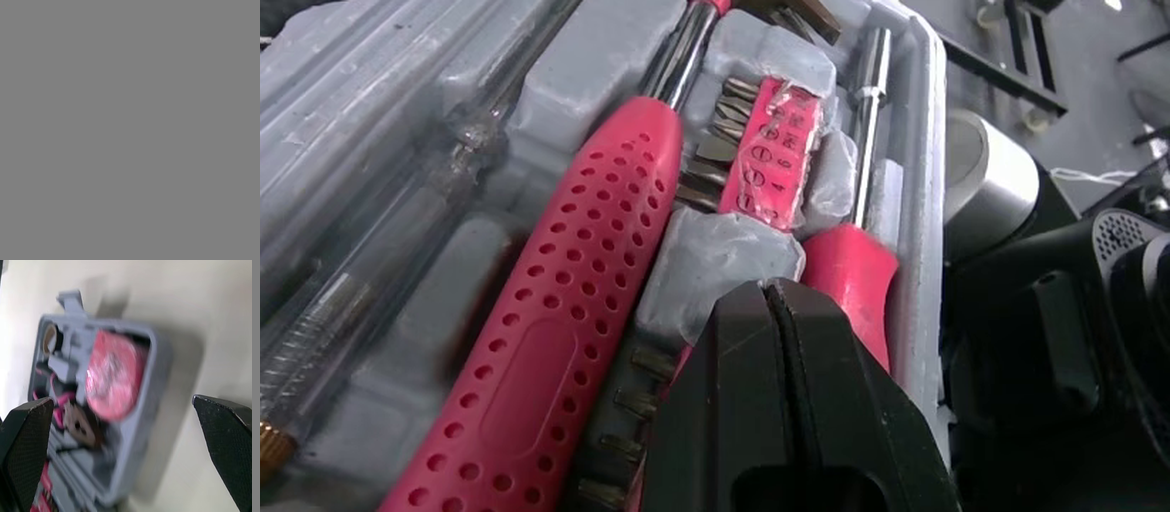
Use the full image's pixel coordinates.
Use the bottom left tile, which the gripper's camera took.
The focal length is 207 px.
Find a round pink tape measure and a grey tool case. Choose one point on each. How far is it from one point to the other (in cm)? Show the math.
Round pink tape measure: pixel (113, 378), depth ≈ 13.1 cm
Grey tool case: pixel (160, 386), depth ≈ 11.6 cm
Offset across the image ≈ 2.7 cm
Depth offset = 13.1 - 11.6 = 1.5 cm
Straight-line distance = sqrt(offset across the image^2 + depth offset^2) = sqrt(2.7^2 + 1.5^2) = 3.1 cm
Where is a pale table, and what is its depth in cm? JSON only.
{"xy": [199, 312], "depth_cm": 10.1}
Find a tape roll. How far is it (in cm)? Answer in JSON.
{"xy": [50, 340], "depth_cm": 25.4}
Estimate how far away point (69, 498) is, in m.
0.184
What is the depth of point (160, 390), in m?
0.117
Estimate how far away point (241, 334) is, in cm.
8.8
